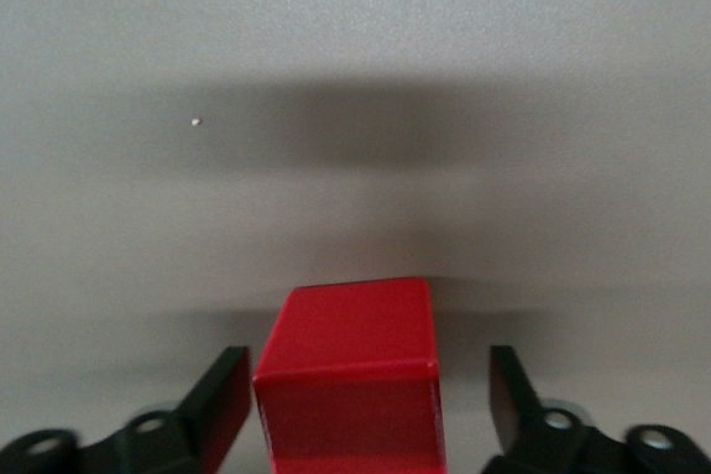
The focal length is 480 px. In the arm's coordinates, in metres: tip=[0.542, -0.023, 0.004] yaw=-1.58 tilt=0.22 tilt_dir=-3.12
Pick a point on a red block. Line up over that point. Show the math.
Red block: pixel (351, 374)
Going straight down, the gripper lands at: (369, 363)
Gap right in the picture ≈ -0.002 m
Gap up in the picture ≈ 0.022 m, ignoring height (the point only appears below the landing spot because of the viewpoint)
Picture right, in the arm's axes = (cos(yaw), sin(yaw)) = (cos(-1.58), sin(-1.58)) = (-0.009, -1.000)
Picture up, in the arm's axes = (-sin(yaw), cos(yaw)) = (1.000, -0.009)
Move = gap right × picture right + gap up × picture up = -0.002 × (-0.009, -1.000) + 0.022 × (1.000, -0.009) = (0.022, 0.002) m
Goal = tip + move = (0.542, -0.023) + (0.022, 0.002) = (0.564, -0.021) m
Distance to move = √(0.022² + 0.002²) = 0.022 m
Already lined up (within 0.02 m)? 0.022 ≥ 0.02, so no
